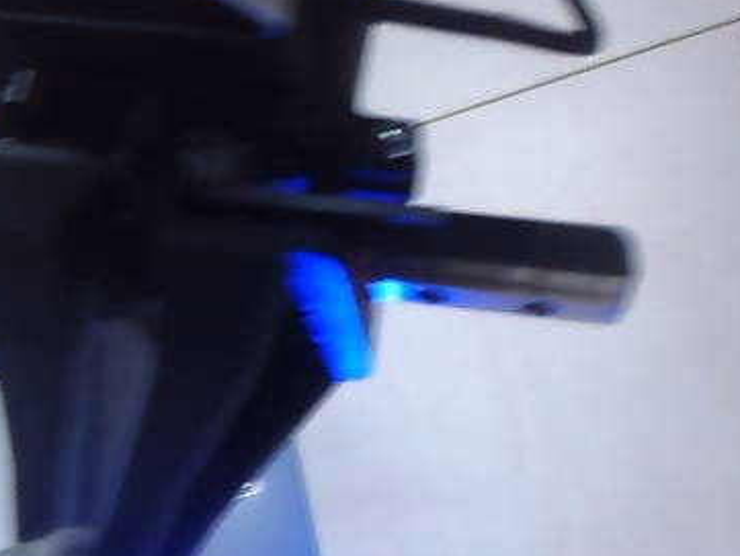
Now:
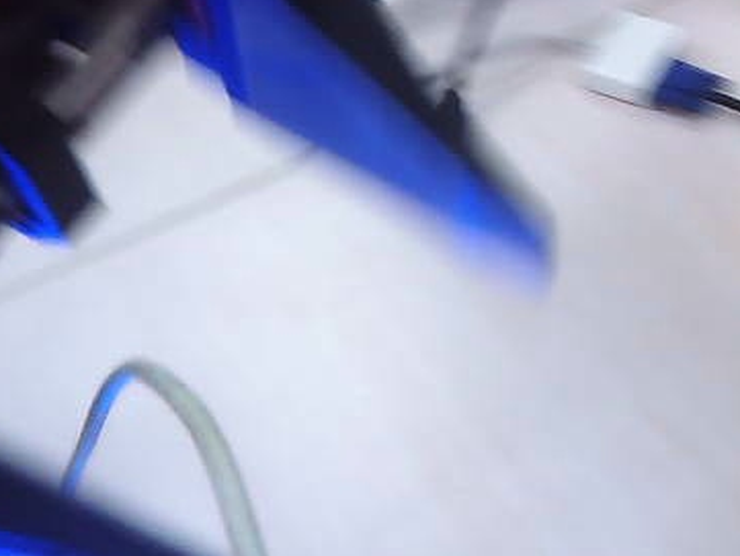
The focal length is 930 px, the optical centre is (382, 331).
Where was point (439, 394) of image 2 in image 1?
out of view
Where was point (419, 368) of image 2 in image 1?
[722, 286]
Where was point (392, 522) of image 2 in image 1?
[674, 439]
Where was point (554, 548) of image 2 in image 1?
out of view
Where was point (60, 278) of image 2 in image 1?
hidden
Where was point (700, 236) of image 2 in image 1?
out of view
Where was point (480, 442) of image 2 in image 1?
out of view
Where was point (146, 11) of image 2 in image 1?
moved
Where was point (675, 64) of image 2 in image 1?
out of view
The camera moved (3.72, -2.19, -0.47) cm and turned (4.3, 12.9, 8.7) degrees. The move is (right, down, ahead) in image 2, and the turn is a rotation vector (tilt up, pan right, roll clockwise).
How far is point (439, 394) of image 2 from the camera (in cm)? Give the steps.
In image 1: out of view, so can't triangulate
Depth ~ 46.6 cm
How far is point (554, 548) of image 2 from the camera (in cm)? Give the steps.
In image 1: out of view, so can't triangulate
Depth ~ 41.8 cm
